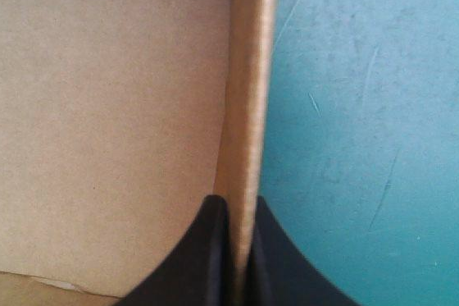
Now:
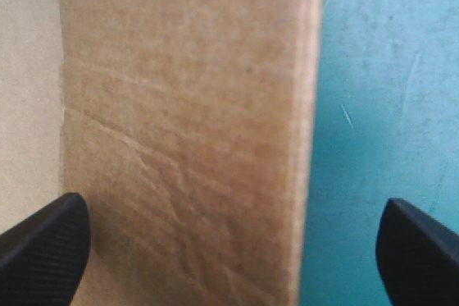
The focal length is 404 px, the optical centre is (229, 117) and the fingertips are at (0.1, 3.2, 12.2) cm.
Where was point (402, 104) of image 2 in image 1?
[362, 93]
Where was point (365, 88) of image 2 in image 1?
[330, 78]
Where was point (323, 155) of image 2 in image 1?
[292, 139]
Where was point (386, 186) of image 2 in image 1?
[347, 166]
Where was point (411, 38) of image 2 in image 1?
[370, 35]
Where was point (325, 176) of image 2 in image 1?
[295, 158]
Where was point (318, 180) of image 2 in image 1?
[288, 161]
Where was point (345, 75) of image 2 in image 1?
[313, 67]
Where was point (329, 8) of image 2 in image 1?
[300, 7]
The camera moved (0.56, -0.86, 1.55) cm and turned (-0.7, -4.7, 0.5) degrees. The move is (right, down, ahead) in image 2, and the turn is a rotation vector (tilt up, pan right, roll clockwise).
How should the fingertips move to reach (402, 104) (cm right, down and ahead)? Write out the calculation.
Same point in image 1: (362, 93)
Lens distortion: small
With the camera's turn undone = (362, 93) rotated by (0.7, 4.7, -0.5) degrees = (400, 86)
Shift in y = 86 - 104 = -18 px
Pixels from centre = 86 - 117 = -31 px
Depth = (focal length × move down - pixels from centre × move ahead) / shift = (404 × (-0.86) - (-31) × 1.55) / (-18) = (-347.44 - (-48.05)) / (-18) = -299.39 / (-18) = 16.6 cm
Right of the camera = (x - centre x) × depth / focal length = (402 - 229) × 16.6 / 404 = 7.1 cm
Down from the camera = (y - centre y) × depth / focal length = (104 - 117) × 16.6 / 404 = -0.5 cm
Offset = (right, down, depth) - fingertips = (7.1, -0.5, 16.6) - (0.1, 3.2, 12.2) = (7.0, -3.7, 4.4) cm
Between the fingers? no
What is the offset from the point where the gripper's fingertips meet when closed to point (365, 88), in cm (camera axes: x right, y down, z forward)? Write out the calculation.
Same point in image 1: (330, 78)
Lens distortion: small
With the camera's turn undone = (330, 78) rotated by (0.7, 4.7, -0.5) degrees = (366, 71)
Shift in y = 71 - 88 = -17 px
Pixels from centre = 71 - 117 = -46 px
Depth = (focal length × move down - pixels from centre × move ahead) / shift = (404 × (-0.86) - (-46) × 1.55) / (-17) = (-347.44 - (-71.3)) / (-17) = -276.14 / (-17) = 16.2 cm
Right of the camera = (x - centre x) × depth / focal length = (365 - 229) × 16.2 / 404 = 5.5 cm
Down from the camera = (y - centre y) × depth / focal length = (88 - 117) × 16.2 / 404 = -1.2 cm
Offset = (right, down, depth) - fingertips = (5.5, -1.2, 16.2) - (0.1, 3.2, 12.2) = (5.4, -4.4, 4.0) cm
Between the fingers? no
